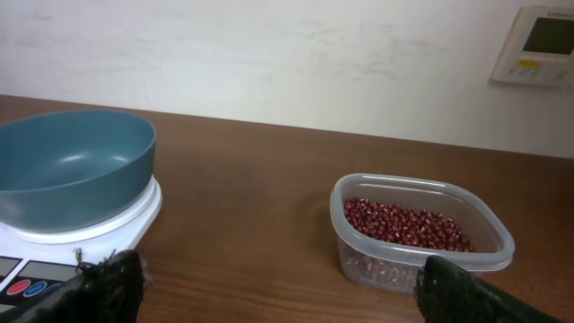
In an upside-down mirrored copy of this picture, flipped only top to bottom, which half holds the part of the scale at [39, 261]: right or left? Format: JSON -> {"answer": "left"}
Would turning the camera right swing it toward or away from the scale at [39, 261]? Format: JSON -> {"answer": "away from"}
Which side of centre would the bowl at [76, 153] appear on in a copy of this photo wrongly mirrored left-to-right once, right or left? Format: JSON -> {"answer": "right"}
